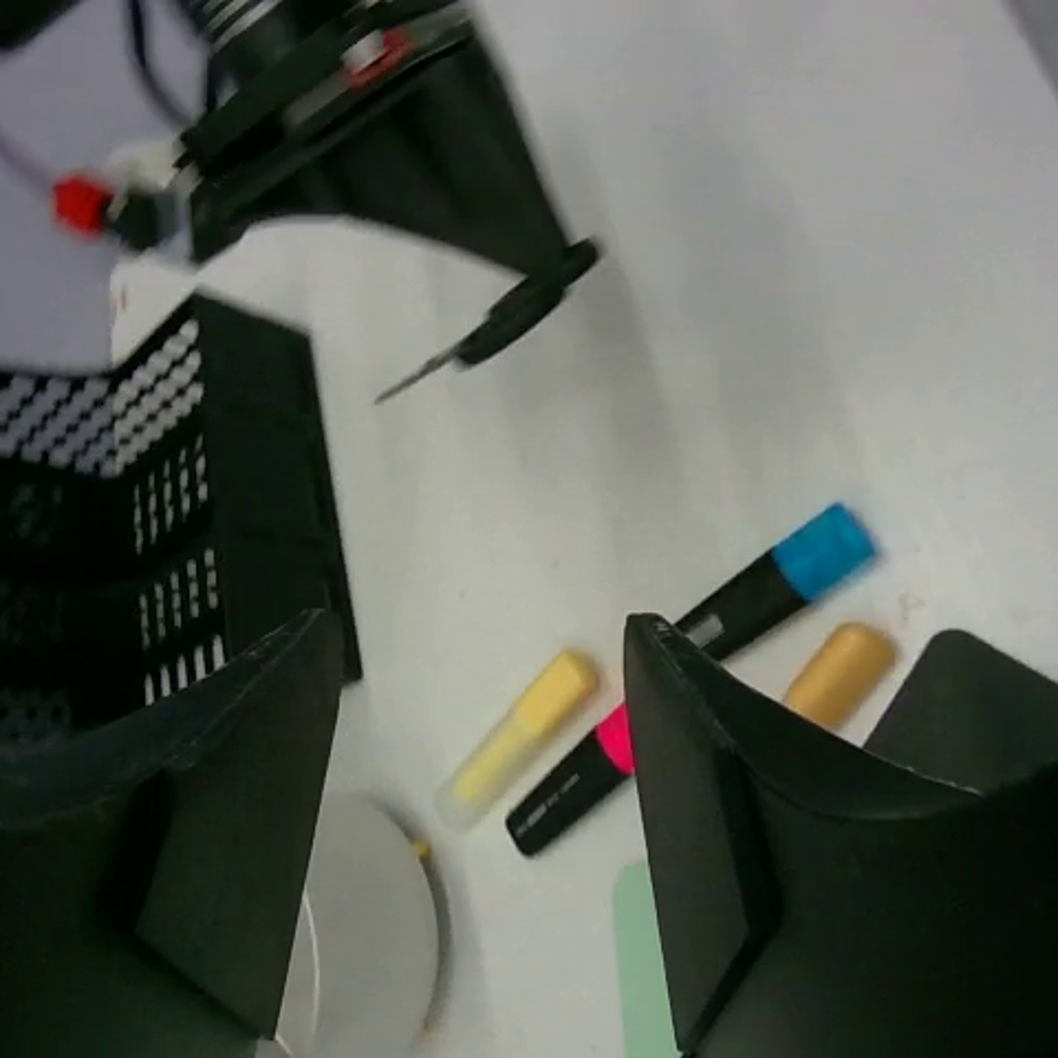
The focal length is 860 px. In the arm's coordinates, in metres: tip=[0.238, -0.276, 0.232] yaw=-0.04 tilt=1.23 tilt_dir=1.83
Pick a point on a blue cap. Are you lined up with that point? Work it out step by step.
Blue cap: at (825, 552)
Spot straight below the gripper: (897, 693)
Error right in the picture ≈ -0.017 m
Error up in the picture ≈ 0.054 m
Picture right, in the arm's axes = (cos(yaw), sin(yaw)) = (cos(-0.04), sin(-0.04)) = (0.999, -0.040)
Picture up, in the arm's axes = (-sin(yaw), cos(yaw)) = (0.040, 0.999)
Move = error right × picture right + error up × picture up = -0.017 × (0.999, -0.040) + 0.054 × (0.040, 0.999) = (-0.015, 0.055) m
Goal = tip + move = (0.238, -0.276) + (-0.015, 0.055) = (0.223, -0.221) m
Length of the move = √((-0.015)² + 0.055²) = 0.057 m
Lined up (within 0.02 m)? 0.057 ≥ 0.02, so no
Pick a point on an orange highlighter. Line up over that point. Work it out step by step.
Orange highlighter: at (838, 668)
Spot straight below the gripper: (897, 693)
Error right in the picture ≈ -0.015 m
Error up in the picture ≈ 0.008 m
Picture right, in the arm's axes = (cos(yaw), sin(yaw)) = (cos(-0.04), sin(-0.04)) = (0.999, -0.040)
Picture up, in the arm's axes = (-sin(yaw), cos(yaw)) = (0.040, 0.999)
Move = error right × picture right + error up × picture up = -0.015 × (0.999, -0.040) + 0.008 × (0.040, 0.999) = (-0.015, 0.009) m
Goal = tip + move = (0.238, -0.276) + (-0.015, 0.009) = (0.223, -0.267) m
Length of the move = √((-0.015)² + 0.009²) = 0.017 m
Lined up to begin with (within 0.02 m)? 0.017 < 0.02, so yes
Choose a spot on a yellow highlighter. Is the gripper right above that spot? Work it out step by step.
Yellow highlighter: at (516, 735)
Spot straight below the gripper: (897, 693)
Error right in the picture ≈ -0.172 m
Error up in the picture ≈ -0.013 m
Picture right, in the arm's axes = (cos(yaw), sin(yaw)) = (cos(-0.04), sin(-0.04)) = (0.999, -0.040)
Picture up, in the arm's axes = (-sin(yaw), cos(yaw)) = (0.040, 0.999)
Move = error right × picture right + error up × picture up = -0.172 × (0.999, -0.040) + (-0.013) × (0.040, 0.999) = (-0.172, -0.006) m
Goal = tip + move = (0.238, -0.276) + (-0.172, -0.006) = (0.066, -0.282) m
Length of the move = √((-0.172)² + (-0.006)²) = 0.172 m
Lined up (within 0.02 m)? 0.172 ≥ 0.02, so no
